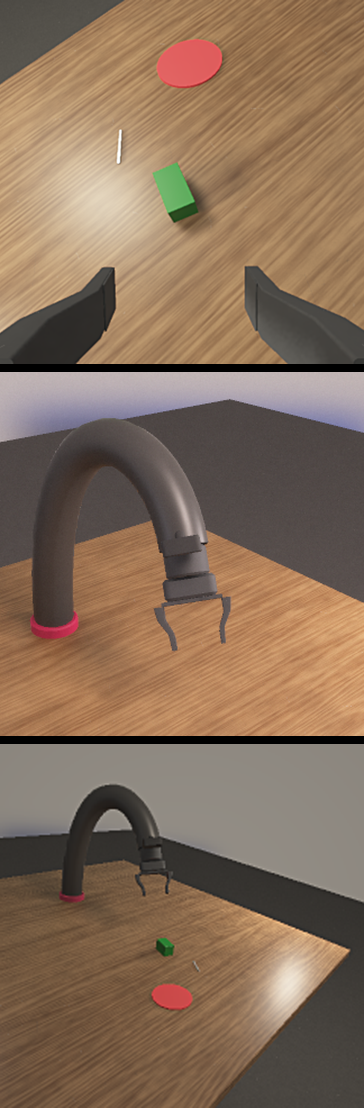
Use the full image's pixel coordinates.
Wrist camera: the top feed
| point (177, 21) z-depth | 456 millimeters |
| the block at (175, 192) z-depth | 275 millimeters |
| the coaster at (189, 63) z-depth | 398 millimeters |
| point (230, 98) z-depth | 360 millimeters |
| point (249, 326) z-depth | 240 millimeters |
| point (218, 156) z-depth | 323 millimeters |
